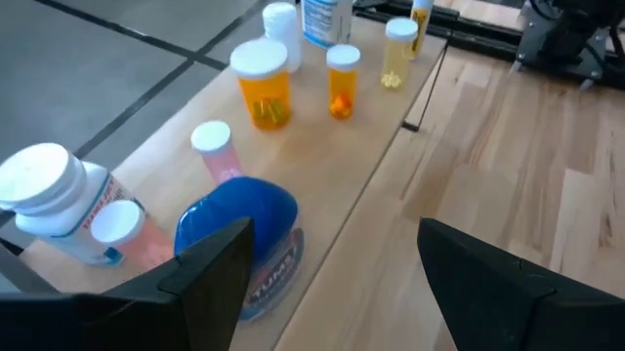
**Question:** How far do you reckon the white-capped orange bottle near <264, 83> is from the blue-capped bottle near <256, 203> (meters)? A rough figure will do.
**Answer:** 0.14 meters

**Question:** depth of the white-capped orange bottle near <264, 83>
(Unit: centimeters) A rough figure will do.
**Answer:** 25 centimeters

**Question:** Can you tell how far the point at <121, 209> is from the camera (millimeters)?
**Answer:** 179 millimeters

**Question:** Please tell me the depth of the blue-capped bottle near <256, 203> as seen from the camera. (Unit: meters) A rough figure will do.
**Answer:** 0.14 meters

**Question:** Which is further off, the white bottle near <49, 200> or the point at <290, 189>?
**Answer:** the point at <290, 189>

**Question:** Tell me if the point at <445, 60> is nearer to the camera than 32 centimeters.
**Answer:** no

